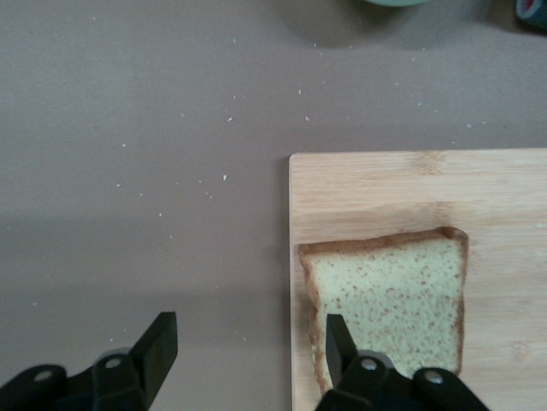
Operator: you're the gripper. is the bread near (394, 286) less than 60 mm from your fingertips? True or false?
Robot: False.
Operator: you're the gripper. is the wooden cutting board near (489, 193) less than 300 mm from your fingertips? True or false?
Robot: True.
